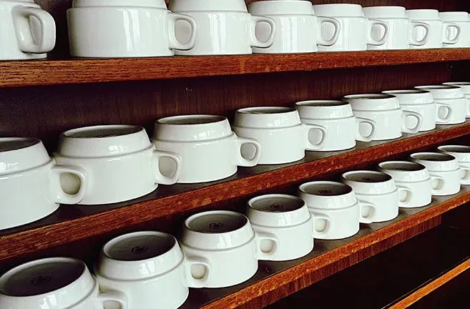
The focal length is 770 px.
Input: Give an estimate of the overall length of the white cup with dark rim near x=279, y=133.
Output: about 3.8 in
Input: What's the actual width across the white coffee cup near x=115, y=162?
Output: about 2.8 in
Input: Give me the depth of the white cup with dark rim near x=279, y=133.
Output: about 31.6 in
